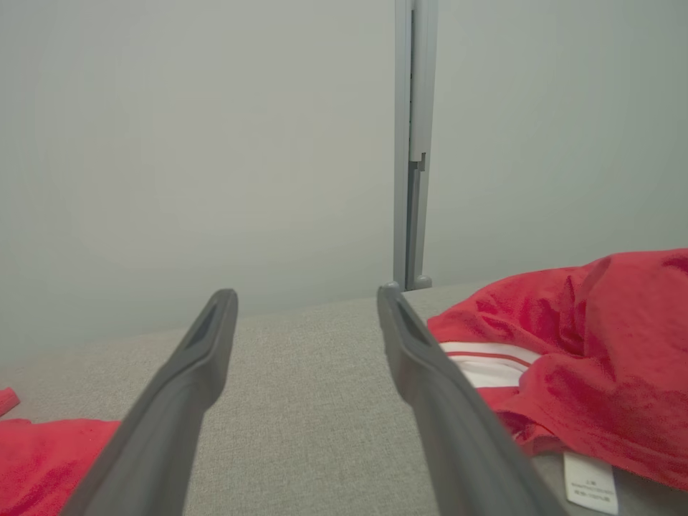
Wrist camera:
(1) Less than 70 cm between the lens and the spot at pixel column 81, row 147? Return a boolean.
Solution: True
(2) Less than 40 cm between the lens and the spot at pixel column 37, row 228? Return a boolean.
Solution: False
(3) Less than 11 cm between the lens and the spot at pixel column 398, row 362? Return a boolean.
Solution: True
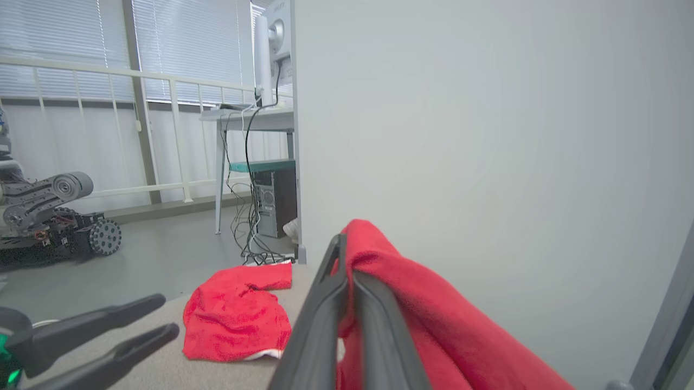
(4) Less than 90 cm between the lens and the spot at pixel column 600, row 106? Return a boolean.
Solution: True
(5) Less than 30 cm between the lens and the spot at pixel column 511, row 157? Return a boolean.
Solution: False
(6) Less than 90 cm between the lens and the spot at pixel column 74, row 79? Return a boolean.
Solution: False
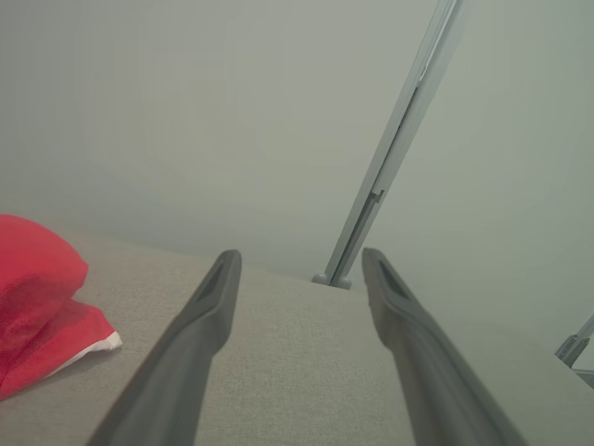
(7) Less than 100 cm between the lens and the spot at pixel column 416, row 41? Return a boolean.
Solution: True
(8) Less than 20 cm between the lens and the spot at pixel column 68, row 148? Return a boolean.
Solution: False
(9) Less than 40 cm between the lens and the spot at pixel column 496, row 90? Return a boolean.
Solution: False
